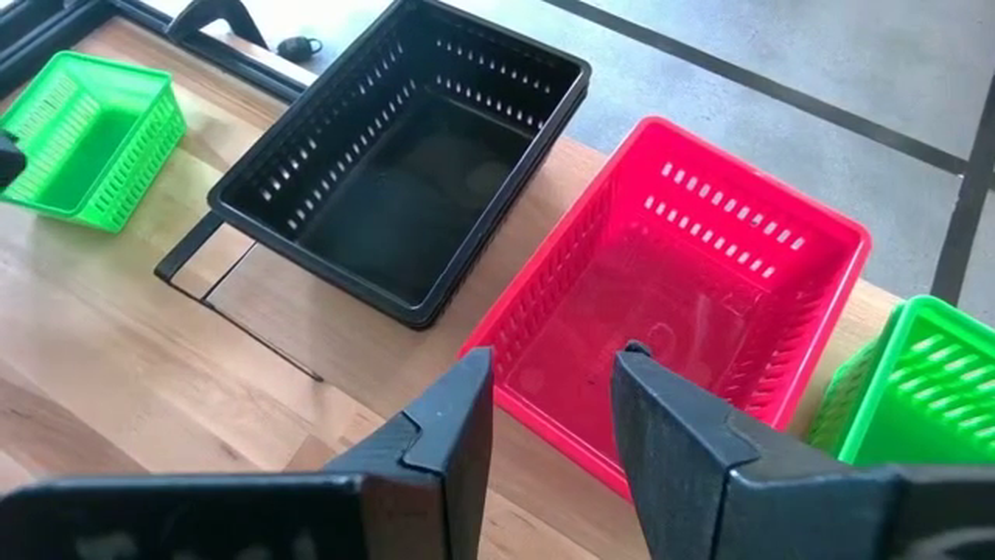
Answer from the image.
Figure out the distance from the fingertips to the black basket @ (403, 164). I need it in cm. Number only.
21.9
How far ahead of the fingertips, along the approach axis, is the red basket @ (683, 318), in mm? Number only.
156
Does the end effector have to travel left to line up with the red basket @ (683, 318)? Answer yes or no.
No
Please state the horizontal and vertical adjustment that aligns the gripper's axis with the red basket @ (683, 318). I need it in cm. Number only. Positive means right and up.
[8.6, -6.0]
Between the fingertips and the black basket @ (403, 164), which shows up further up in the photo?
The black basket @ (403, 164)
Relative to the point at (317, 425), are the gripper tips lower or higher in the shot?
Higher
